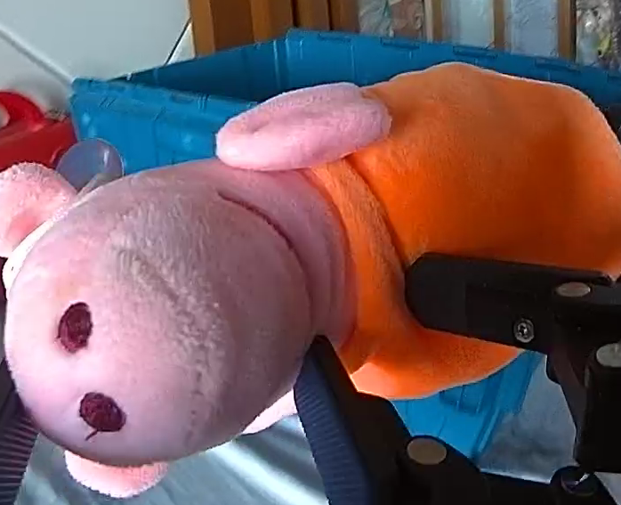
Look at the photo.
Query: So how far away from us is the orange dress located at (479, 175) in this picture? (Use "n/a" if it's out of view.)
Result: 13.9 centimetres
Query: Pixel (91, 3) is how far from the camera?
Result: 82.2 centimetres
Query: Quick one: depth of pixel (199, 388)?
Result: 8.7 centimetres
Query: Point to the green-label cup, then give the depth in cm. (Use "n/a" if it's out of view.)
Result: n/a
